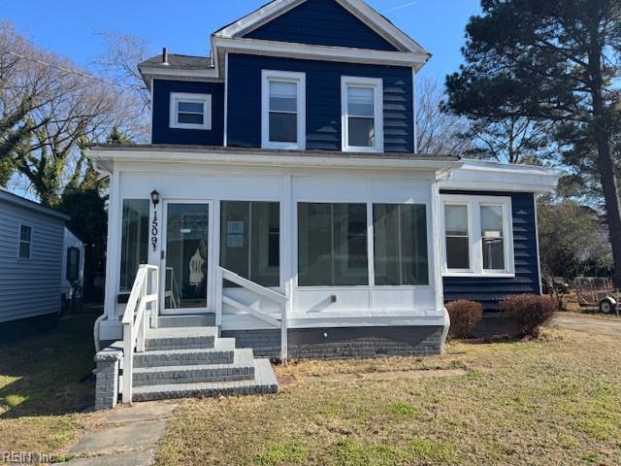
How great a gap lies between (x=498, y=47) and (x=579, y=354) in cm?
1438

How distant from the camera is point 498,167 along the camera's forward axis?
33.8 ft

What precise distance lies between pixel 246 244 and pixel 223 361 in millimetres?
2197

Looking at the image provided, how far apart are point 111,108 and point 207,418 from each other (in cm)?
2384

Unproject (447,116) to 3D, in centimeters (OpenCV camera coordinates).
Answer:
(806, -681, 2589)

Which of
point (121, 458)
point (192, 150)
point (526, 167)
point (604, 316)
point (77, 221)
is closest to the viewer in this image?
point (121, 458)

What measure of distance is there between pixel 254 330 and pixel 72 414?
9.80 ft

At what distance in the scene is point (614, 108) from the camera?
17000 millimetres

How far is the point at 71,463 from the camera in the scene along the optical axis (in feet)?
12.1

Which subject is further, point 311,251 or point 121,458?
point 311,251

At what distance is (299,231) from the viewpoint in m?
7.79

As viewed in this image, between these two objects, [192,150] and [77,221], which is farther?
[77,221]

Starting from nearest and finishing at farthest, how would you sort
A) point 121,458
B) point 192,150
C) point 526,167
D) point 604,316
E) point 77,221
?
point 121,458, point 192,150, point 526,167, point 604,316, point 77,221

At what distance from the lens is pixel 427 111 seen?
26297 millimetres

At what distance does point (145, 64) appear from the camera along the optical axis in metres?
10.6

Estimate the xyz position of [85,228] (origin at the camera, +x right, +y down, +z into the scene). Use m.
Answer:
(-9.99, -0.19, 19.61)

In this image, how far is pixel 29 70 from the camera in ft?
73.0

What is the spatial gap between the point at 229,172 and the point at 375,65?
4162mm

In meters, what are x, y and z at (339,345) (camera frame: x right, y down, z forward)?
(0.50, 1.95, 7.66)

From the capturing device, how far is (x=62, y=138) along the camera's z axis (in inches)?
949

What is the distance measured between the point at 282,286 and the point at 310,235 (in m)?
1.03

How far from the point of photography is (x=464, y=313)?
9.25 metres

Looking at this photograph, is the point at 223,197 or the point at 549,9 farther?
the point at 549,9
